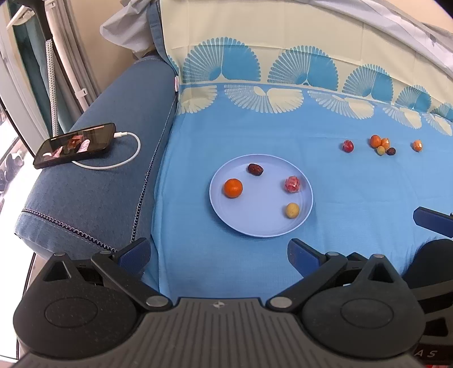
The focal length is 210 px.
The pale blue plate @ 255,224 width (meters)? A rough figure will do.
0.20 meters

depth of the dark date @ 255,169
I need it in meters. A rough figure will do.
0.43 meters

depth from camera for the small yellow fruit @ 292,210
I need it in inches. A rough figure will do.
14 inches

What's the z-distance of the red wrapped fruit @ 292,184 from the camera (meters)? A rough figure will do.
0.39 meters

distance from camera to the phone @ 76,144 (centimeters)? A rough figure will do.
28 centimeters

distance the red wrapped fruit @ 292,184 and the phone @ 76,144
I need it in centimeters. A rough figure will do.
40 centimeters

